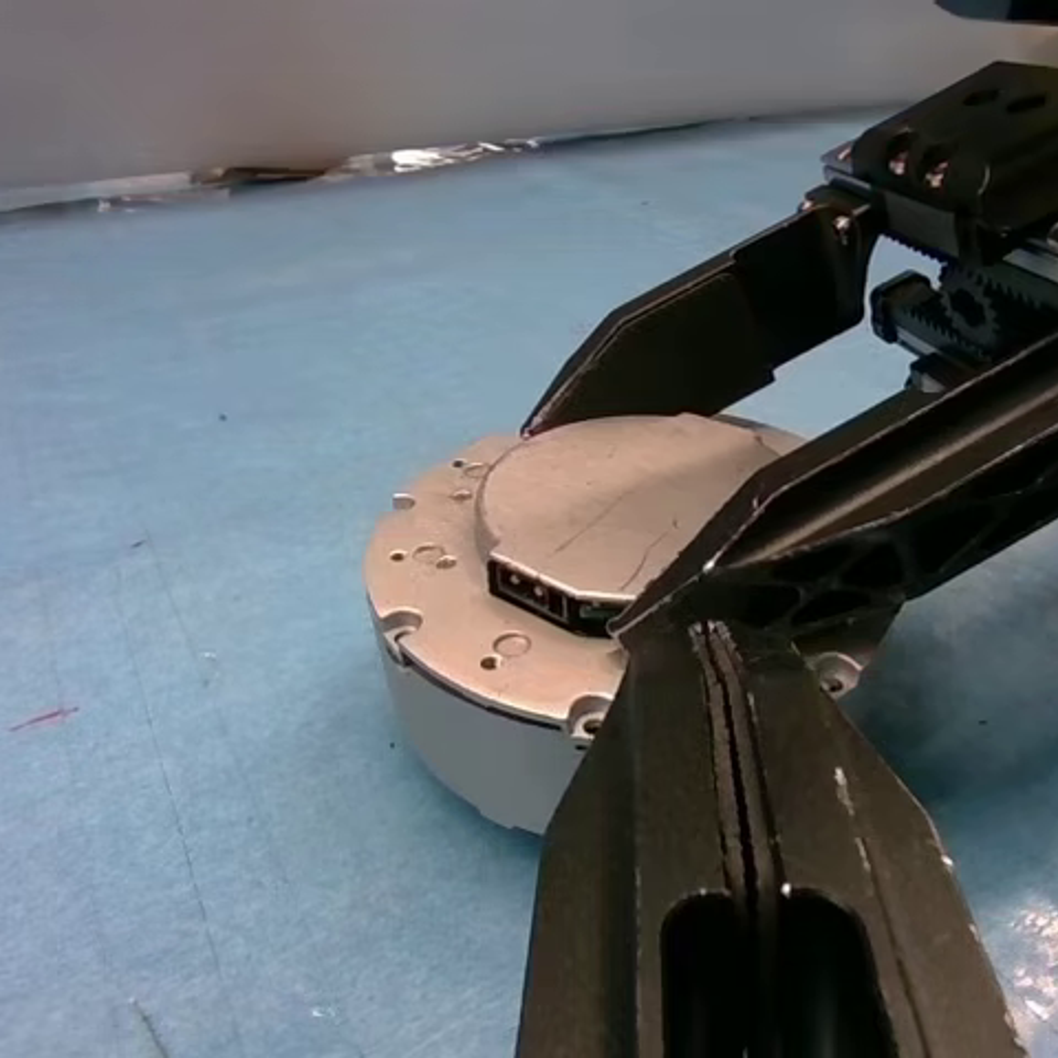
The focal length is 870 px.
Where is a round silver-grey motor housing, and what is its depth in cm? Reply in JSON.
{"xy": [501, 567], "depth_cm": 12.8}
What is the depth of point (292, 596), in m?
0.197
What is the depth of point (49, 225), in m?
0.432
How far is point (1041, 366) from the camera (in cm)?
11.1
